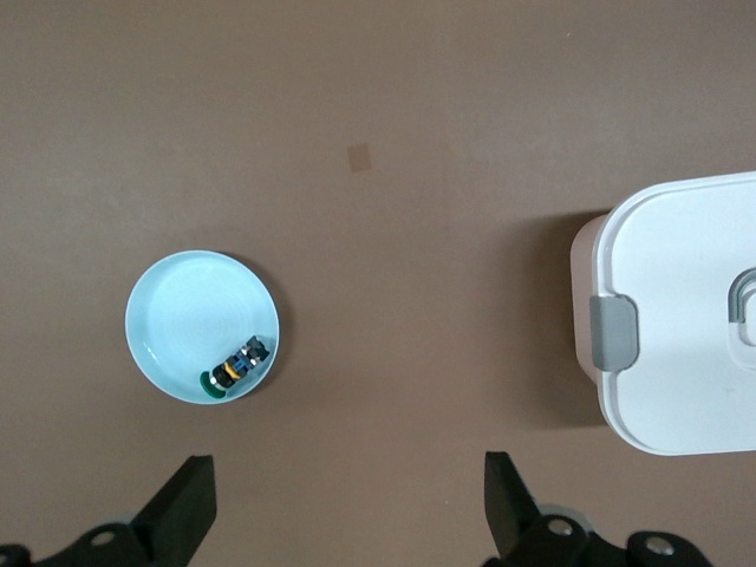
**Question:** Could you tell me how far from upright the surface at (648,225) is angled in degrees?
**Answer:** About 89 deg.

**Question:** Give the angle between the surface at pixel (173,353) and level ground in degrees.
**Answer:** About 2 deg.

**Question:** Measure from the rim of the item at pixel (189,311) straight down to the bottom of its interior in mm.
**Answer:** About 15 millimeters.

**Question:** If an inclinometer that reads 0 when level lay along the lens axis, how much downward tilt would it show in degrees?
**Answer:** About 83 deg.

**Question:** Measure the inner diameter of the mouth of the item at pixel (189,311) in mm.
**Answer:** About 173 millimeters.

